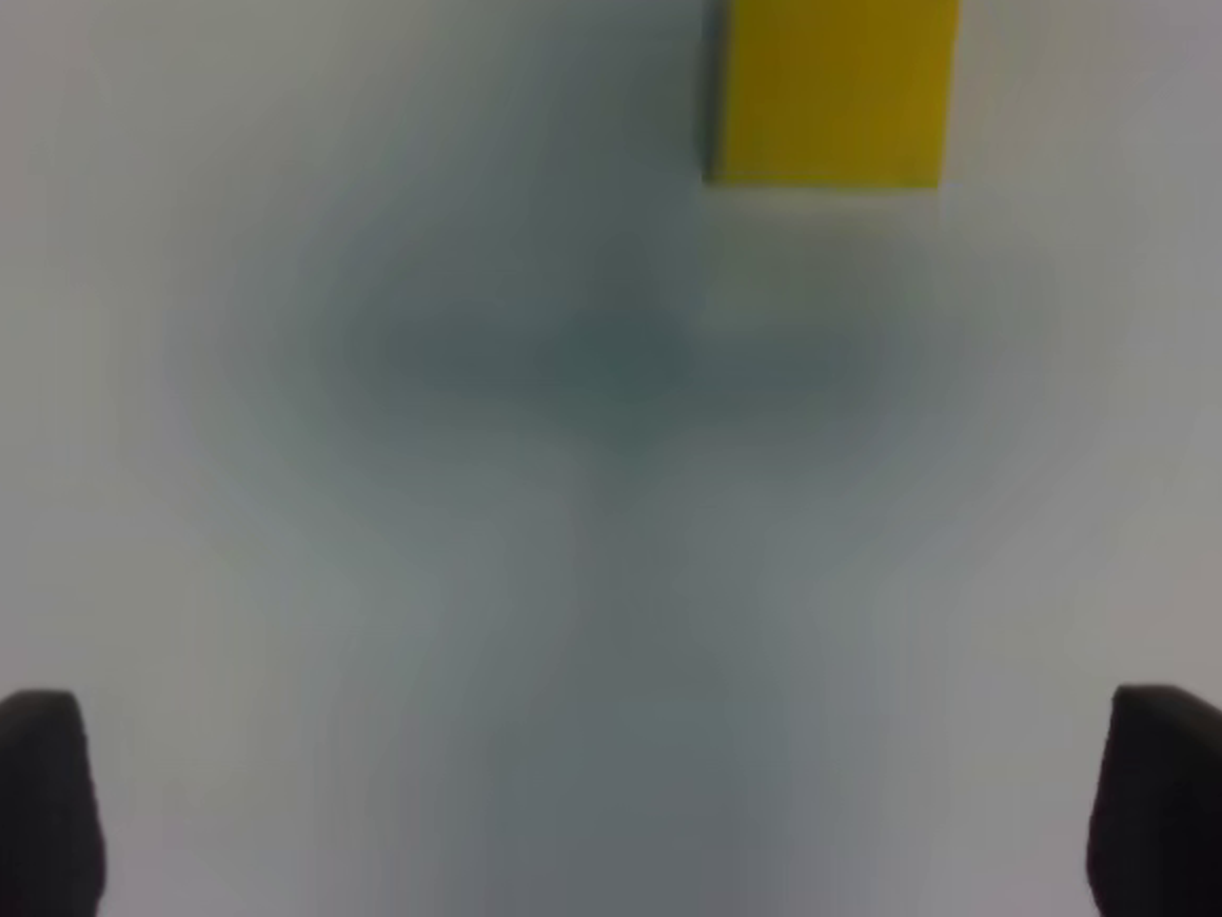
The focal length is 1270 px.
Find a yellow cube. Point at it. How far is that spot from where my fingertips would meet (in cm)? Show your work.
Where the fingertips would meet: pixel (613, 730), depth: about 12.4 cm
Yellow cube: pixel (841, 41), depth: about 24.4 cm
Forward = object depth - fingertip depth = 24.4 - 12.4 = 12.0 cm
Right of the fingertips: about 4.7 cm
Down from the fingertips: about -10.2 cm
Distance = sqrt(forward^2 + right^2 + down^2) = sqrt(12.0^2 + 4.7^2 + (-10.2)^2) = 16.4 cm
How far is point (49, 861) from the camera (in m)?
0.111
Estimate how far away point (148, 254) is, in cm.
28.6
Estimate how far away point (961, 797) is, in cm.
29.4
